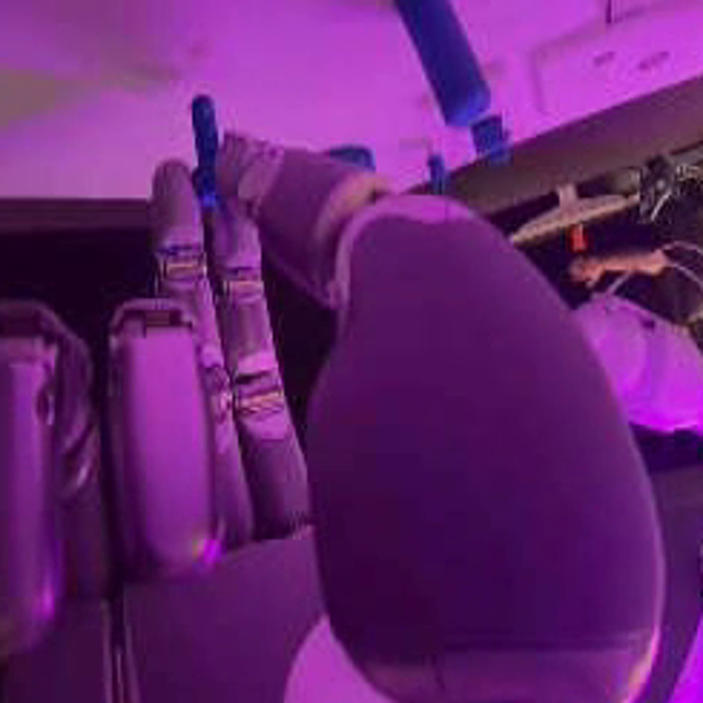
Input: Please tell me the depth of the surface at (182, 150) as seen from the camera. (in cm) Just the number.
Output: 17.7
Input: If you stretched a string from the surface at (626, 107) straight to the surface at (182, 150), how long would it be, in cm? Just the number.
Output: 37.9
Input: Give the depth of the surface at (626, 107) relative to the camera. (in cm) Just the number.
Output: 28.2
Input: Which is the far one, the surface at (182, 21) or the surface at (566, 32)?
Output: surface at (566, 32)
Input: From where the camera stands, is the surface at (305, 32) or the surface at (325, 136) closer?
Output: surface at (305, 32)
